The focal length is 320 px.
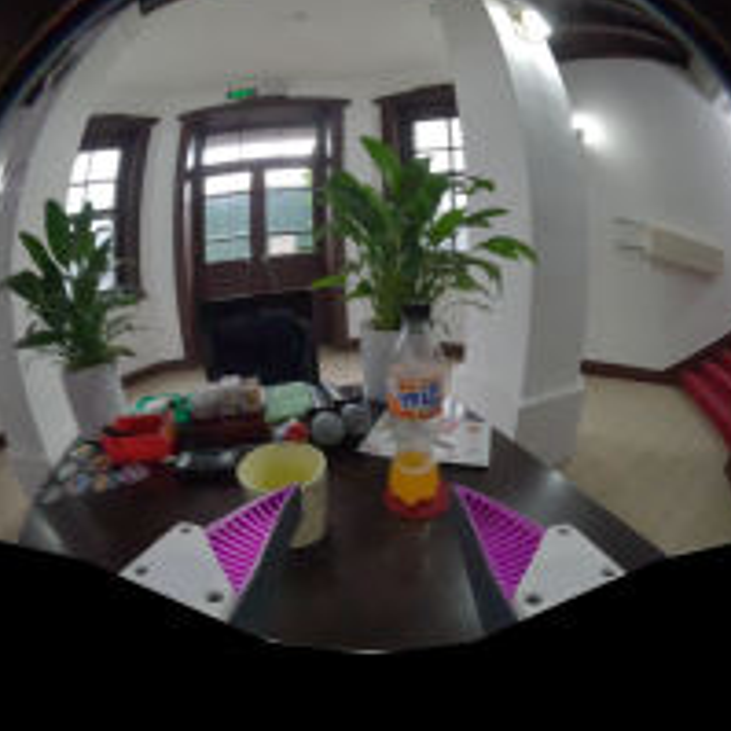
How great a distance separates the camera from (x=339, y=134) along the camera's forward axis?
2.827 metres

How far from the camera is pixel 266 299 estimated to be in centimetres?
110.8

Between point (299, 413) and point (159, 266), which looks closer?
point (299, 413)

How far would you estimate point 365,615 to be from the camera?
0.742 feet

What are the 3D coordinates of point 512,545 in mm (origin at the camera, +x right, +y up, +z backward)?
(50, -63, -90)

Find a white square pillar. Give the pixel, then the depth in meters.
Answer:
(523, 211), 1.031 meters

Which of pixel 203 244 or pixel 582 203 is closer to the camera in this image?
pixel 582 203

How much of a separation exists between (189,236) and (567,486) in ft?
12.555

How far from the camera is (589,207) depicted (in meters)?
2.276

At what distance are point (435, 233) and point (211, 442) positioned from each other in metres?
0.565

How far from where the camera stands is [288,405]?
0.580 meters

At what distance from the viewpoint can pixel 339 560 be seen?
0.298 meters

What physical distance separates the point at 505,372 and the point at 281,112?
11.573ft

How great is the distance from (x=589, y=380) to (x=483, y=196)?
2235mm

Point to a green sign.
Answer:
(240, 93)

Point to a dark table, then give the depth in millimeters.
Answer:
[365,585], 263 millimeters

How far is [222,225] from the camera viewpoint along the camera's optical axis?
3206 mm

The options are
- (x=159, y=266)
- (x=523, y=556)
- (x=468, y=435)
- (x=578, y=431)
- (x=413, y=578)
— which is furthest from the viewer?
(x=159, y=266)

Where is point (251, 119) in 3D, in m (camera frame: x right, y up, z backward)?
(-1.334, 2.819, -2.674)

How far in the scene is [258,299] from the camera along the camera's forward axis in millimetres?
1100
